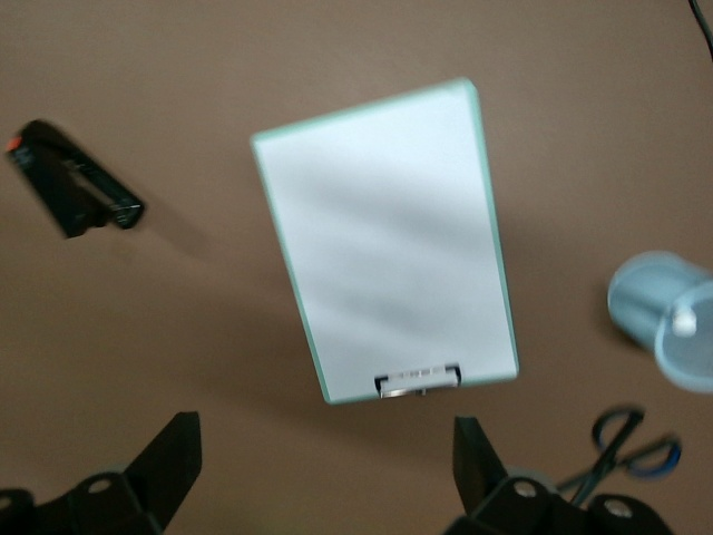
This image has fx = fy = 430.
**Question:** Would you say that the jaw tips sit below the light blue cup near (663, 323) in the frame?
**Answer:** yes

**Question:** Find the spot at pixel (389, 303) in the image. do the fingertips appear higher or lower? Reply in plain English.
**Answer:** The fingertips are lower in the image.

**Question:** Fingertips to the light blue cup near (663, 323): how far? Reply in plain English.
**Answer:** approx 30.8 cm

